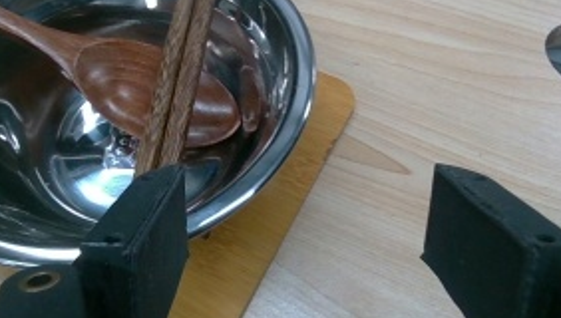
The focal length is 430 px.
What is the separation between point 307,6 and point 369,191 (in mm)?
110

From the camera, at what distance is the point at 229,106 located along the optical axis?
0.177 meters

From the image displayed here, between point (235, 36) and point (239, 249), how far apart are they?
0.084 metres

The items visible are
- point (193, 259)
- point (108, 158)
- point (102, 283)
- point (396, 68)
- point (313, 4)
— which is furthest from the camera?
point (313, 4)

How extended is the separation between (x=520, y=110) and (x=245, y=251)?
0.138m

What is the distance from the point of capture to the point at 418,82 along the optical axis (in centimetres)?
20.3

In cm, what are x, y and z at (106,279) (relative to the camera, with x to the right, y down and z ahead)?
(-2.7, 1.9, 6.6)

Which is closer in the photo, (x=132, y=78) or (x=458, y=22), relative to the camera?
(x=132, y=78)

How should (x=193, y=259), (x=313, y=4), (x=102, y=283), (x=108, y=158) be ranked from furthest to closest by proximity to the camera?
(x=313, y=4) → (x=108, y=158) → (x=193, y=259) → (x=102, y=283)

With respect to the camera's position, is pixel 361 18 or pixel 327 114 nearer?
pixel 327 114

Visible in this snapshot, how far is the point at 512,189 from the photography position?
0.573ft

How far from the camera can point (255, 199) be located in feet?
0.546

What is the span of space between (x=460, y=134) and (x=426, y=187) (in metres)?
0.032

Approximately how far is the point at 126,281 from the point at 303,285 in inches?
3.82

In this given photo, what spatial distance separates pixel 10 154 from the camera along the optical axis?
6.07 inches

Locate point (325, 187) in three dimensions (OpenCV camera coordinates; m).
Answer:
(0.018, 0.012, 0.174)

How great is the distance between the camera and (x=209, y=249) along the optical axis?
15.6cm

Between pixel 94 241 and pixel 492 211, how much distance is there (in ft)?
0.225

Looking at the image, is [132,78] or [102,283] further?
[132,78]

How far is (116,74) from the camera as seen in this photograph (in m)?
0.161

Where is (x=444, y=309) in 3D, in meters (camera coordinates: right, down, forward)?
(0.057, 0.052, 0.150)

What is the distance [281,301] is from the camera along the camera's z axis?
5.94 inches

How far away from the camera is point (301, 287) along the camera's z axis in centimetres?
15.4
